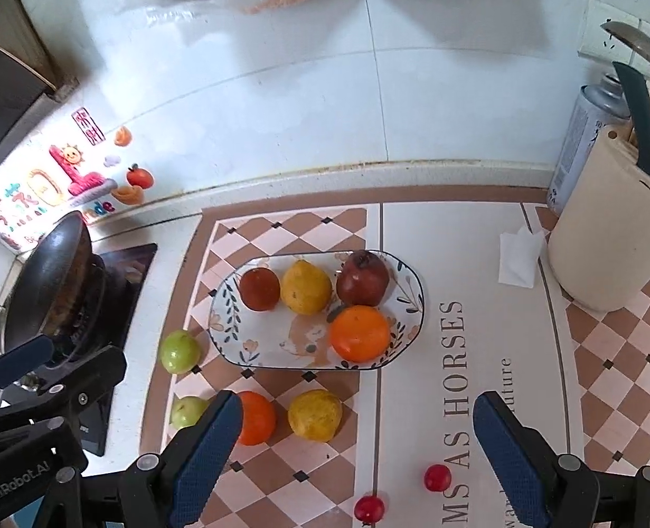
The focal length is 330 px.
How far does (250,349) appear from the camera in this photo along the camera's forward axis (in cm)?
39.9

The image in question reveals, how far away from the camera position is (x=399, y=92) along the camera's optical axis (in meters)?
0.382

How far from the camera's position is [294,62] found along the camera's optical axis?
1.176ft

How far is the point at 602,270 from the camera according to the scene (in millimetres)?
276

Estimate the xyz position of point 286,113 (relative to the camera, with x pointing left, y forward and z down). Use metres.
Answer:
(0.057, 0.429, -0.214)

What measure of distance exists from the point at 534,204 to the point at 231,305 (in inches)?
19.12

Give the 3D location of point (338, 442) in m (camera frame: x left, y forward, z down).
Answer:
(-0.011, 0.321, 0.195)

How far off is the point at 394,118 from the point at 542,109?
0.706ft

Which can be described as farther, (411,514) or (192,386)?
(192,386)

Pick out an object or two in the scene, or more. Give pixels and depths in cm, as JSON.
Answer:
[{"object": "cream utensil holder", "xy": [623, 243], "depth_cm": 23.3}, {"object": "spray can", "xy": [584, 140], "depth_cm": 29.8}, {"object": "folded tissue", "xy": [518, 259], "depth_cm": 37.3}, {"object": "oval patterned plate", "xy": [264, 354], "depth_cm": 38.7}]

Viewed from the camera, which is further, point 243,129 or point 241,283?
point 243,129

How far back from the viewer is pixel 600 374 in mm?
276

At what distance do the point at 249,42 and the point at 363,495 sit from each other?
54.2 cm

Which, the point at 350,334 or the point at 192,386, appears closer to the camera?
the point at 350,334

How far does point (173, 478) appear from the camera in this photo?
0.211ft

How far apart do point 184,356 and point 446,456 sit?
34.1 centimetres

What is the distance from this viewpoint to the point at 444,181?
488mm

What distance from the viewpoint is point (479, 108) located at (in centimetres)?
37.8
